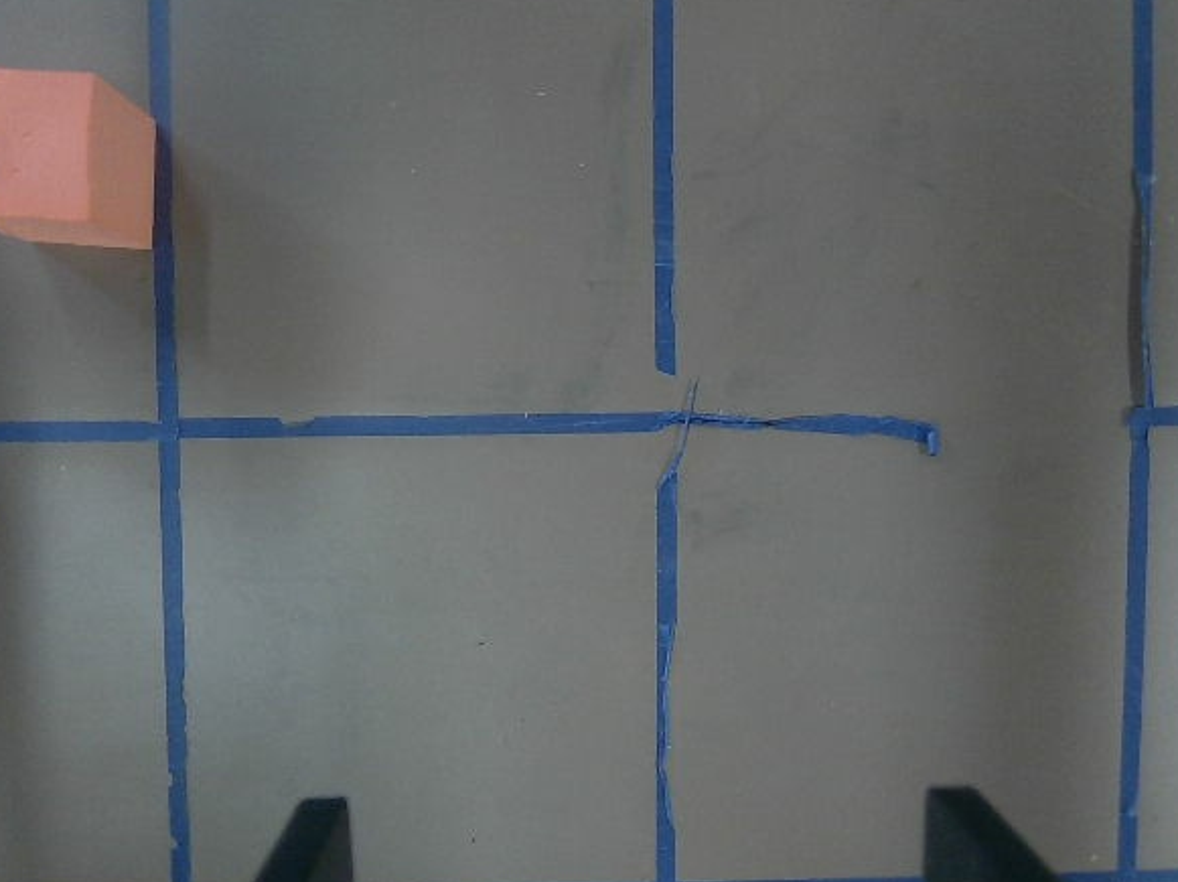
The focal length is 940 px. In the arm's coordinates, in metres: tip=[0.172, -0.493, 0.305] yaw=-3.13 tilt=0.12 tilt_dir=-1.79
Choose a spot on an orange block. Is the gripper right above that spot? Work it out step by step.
Orange block: pixel (63, 149)
Spot straight below the gripper: (575, 599)
Offset right in the image ≈ -0.214 m
Offset up in the image ≈ 0.202 m
Image right, in the arm's axes = (cos(yaw), sin(yaw)) = (cos(-3.13), sin(-3.13)) = (-1.000, -0.012)
Image up, in the arm's axes = (-sin(yaw), cos(yaw)) = (0.012, -1.000)
Move = offset right · image right + offset up · image up = -0.214 · (-1.000, -0.012) + 0.202 · (0.012, -1.000) = (0.216, -0.199) m
Goal = tip + move = (0.172, -0.493) + (0.216, -0.199) = (0.388, -0.692) m
Length of the move = √(0.216² + (-0.199)²) = 0.294 m
Lined up (within 0.02 m)? 0.294 ≥ 0.02, so no
